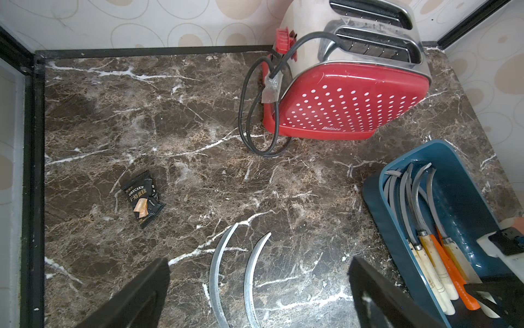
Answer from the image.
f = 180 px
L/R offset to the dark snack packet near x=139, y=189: left: 0.207 m
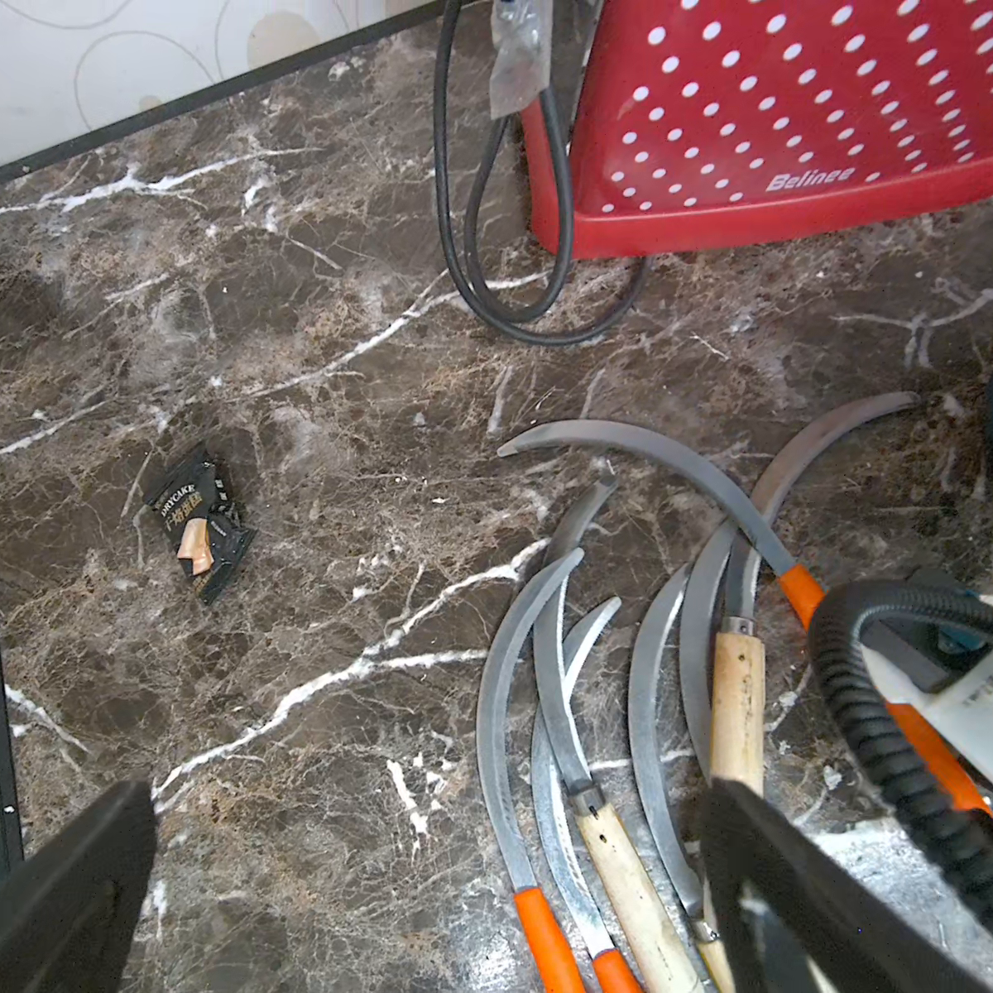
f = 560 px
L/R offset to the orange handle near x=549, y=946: right: 0.060 m
